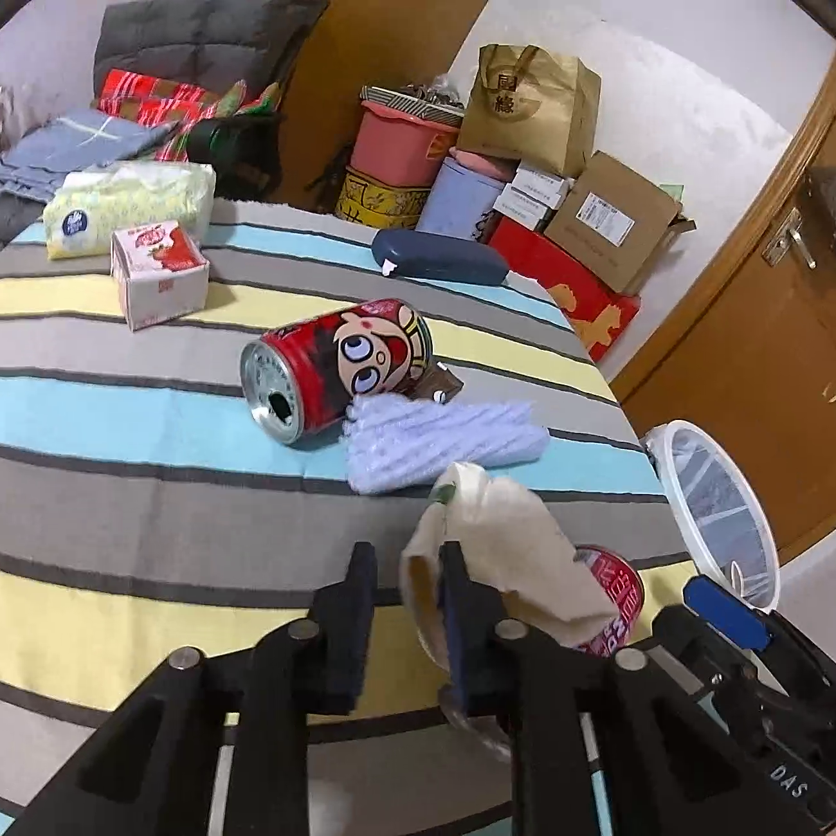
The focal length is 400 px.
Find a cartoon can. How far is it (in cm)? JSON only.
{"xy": [339, 367], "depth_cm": 15.6}
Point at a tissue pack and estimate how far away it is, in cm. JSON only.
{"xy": [127, 206], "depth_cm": 18.0}
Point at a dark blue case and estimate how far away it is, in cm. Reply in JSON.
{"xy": [439, 258], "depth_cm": 32.0}
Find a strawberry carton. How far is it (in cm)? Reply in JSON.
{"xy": [159, 277], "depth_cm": 16.5}
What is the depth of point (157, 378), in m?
0.166
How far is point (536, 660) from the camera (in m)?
0.067
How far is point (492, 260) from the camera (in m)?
0.360
